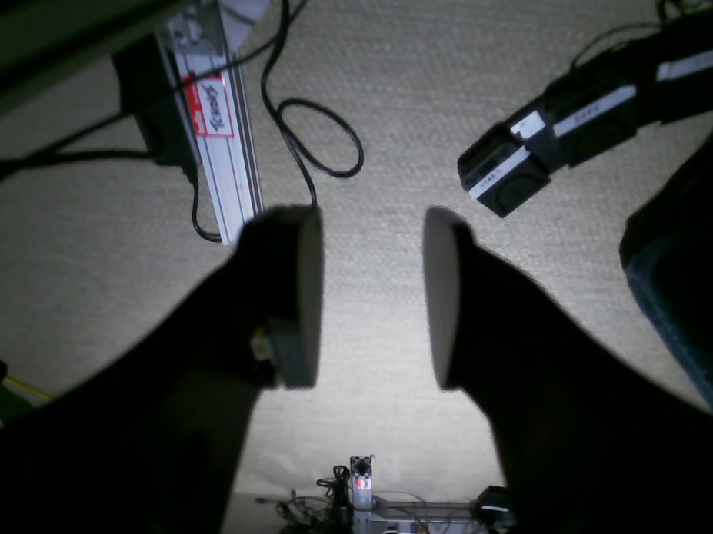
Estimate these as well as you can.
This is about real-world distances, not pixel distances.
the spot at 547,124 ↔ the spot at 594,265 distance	14 inches.
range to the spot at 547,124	22 inches.
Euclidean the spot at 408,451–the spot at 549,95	43 inches.
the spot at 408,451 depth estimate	51 inches.
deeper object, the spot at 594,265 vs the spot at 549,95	The spot at 594,265.
